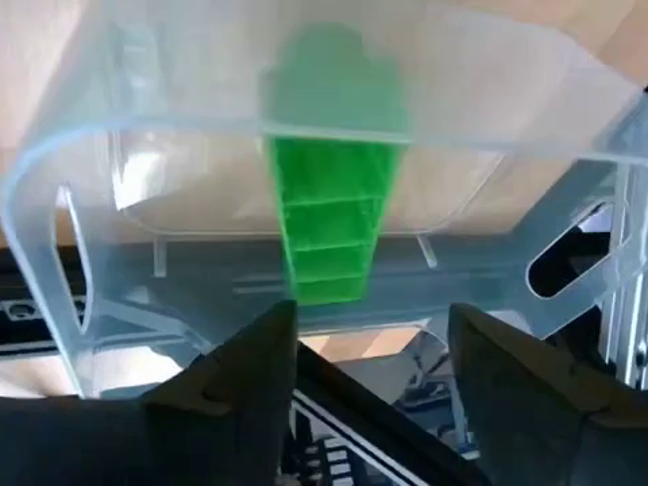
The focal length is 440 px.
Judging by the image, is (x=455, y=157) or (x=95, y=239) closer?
(x=95, y=239)

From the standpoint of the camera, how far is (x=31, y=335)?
0.22m

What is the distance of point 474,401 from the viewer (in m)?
0.09

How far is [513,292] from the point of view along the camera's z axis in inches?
10.31

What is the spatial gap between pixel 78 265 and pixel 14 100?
87 mm

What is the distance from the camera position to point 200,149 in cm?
17.7

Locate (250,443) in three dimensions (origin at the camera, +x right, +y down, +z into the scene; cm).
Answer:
(-1.1, 3.1, 6.6)

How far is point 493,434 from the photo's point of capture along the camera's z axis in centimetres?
8.2

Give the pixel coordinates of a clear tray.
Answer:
[35,161]

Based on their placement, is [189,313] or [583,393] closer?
[583,393]

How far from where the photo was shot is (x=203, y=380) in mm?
66

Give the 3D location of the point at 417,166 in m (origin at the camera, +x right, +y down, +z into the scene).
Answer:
(0.046, -0.037, 0.215)

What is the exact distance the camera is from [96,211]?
0.588ft

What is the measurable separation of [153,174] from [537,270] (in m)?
0.24

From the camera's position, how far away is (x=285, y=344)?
87mm

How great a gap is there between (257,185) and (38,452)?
0.558 feet

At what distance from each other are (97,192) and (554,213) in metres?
0.24

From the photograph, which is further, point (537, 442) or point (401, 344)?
point (401, 344)

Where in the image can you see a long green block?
(332, 189)
